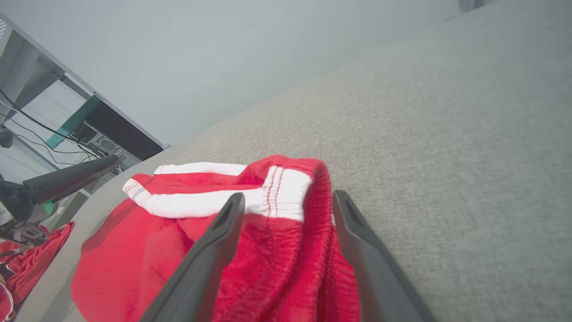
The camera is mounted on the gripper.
The scene depth at the surface at [295, 139] is 21 centimeters.
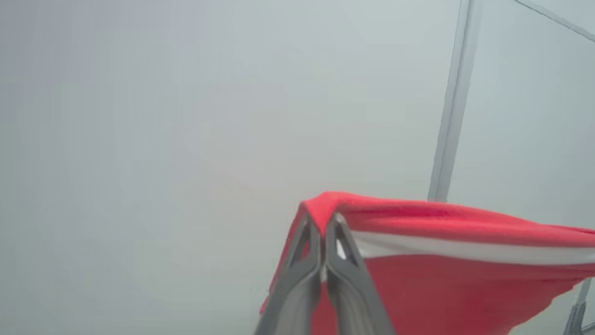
The scene depth at the surface at [576, 144] is 89 centimeters.
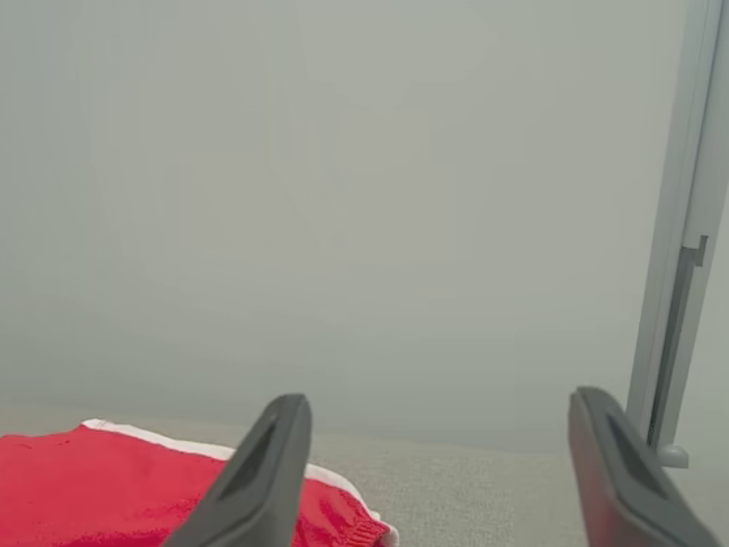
The scene depth at the surface at [22, 514] is 38 centimeters.
